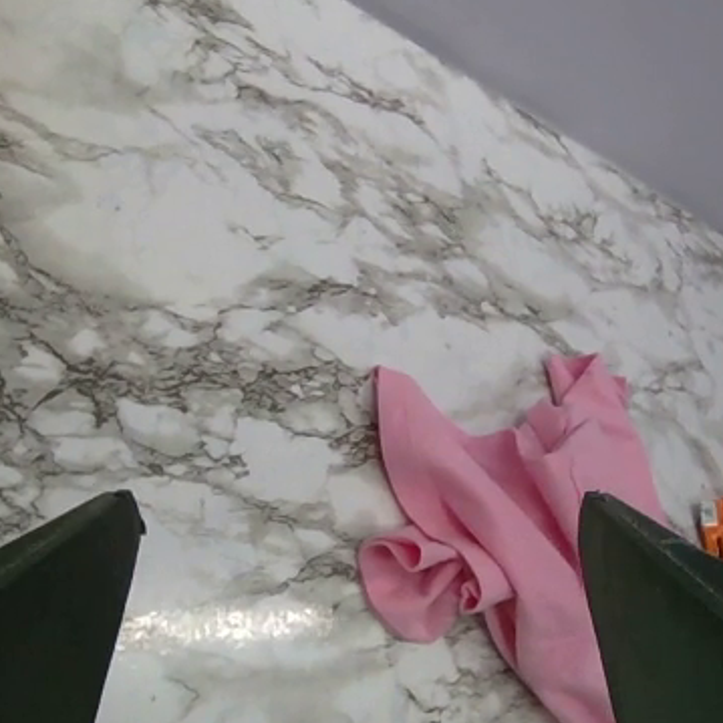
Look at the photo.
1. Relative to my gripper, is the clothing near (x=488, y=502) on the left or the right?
Right.
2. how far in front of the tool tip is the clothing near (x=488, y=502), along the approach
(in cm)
15.0 cm.
